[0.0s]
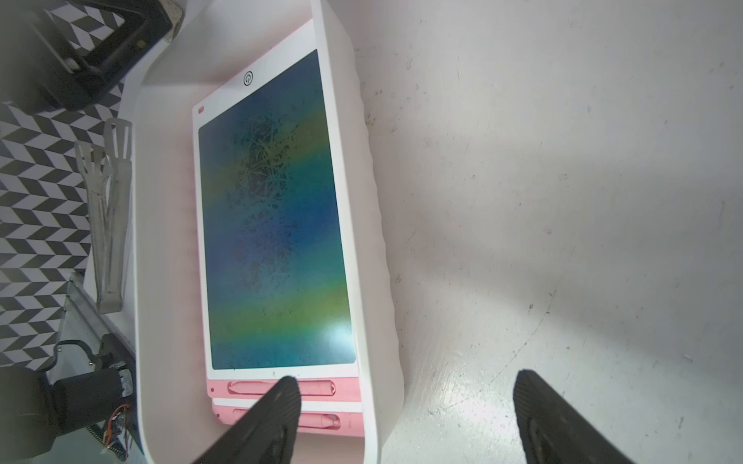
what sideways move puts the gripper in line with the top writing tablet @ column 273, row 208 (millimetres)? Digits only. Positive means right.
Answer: -84
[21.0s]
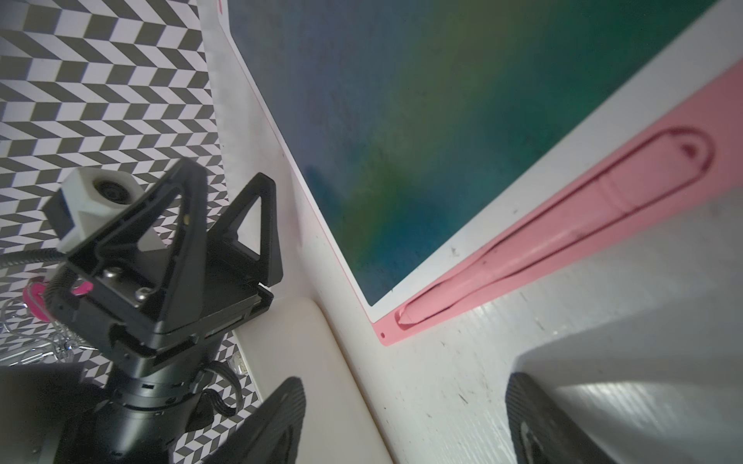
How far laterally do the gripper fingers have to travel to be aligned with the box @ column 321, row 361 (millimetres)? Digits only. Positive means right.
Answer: -53
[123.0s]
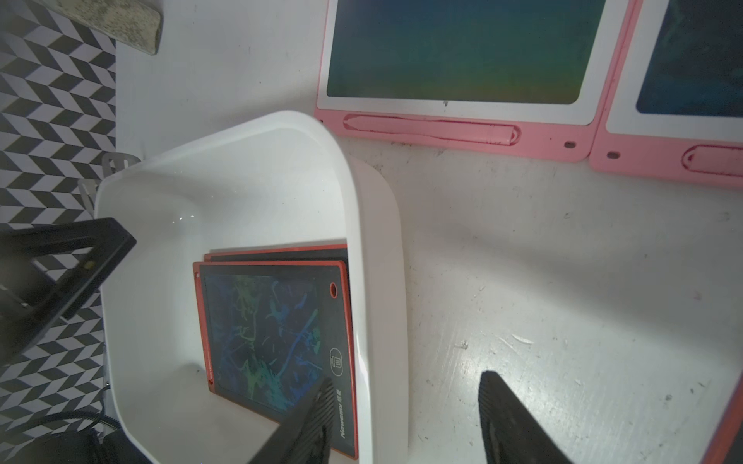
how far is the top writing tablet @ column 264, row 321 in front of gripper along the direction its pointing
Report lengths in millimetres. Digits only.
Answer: 111
